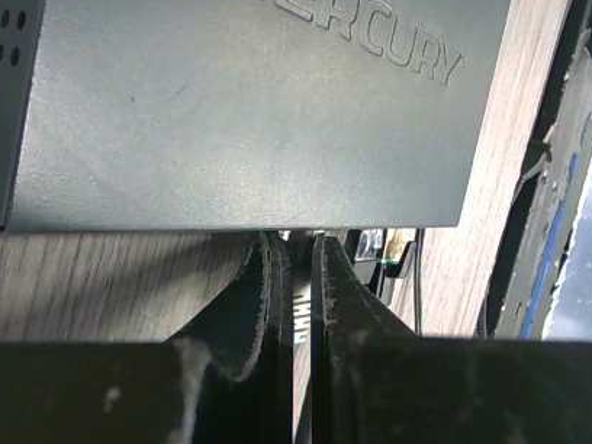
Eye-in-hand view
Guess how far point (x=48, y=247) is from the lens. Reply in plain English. Looks like 112 mm.
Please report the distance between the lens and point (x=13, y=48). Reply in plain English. About 78 mm from the camera.
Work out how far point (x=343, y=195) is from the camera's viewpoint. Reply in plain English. Looks like 140 mm.
